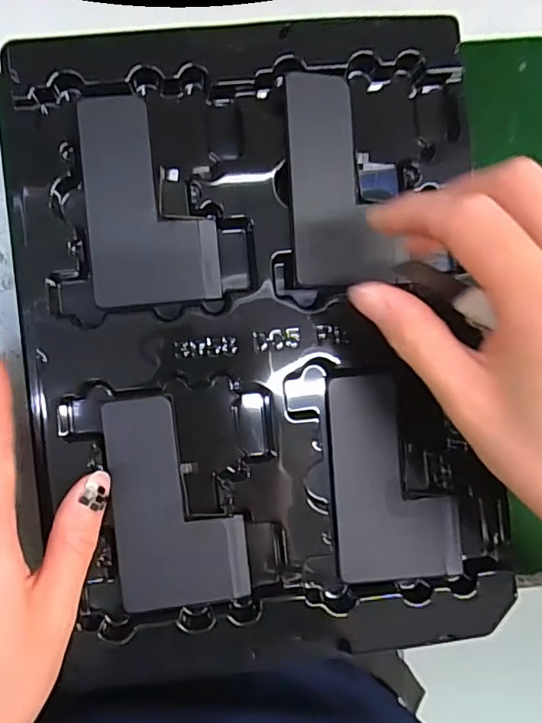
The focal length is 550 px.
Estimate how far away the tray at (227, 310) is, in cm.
25.4
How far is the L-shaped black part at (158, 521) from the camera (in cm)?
25.4
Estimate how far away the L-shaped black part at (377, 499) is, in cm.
25.9
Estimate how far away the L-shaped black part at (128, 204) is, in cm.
25.5
